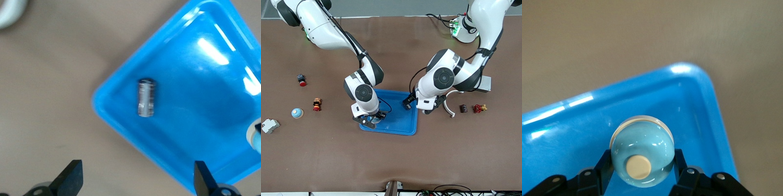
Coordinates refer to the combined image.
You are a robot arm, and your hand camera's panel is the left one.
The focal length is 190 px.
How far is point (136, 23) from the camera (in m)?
0.290
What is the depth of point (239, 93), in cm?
33.4
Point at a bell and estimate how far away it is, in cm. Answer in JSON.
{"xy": [259, 138], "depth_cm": 27.2}
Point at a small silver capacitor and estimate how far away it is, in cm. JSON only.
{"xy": [147, 98], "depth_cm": 30.9}
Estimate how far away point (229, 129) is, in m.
0.364
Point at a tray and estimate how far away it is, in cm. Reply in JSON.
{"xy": [212, 77], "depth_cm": 32.3}
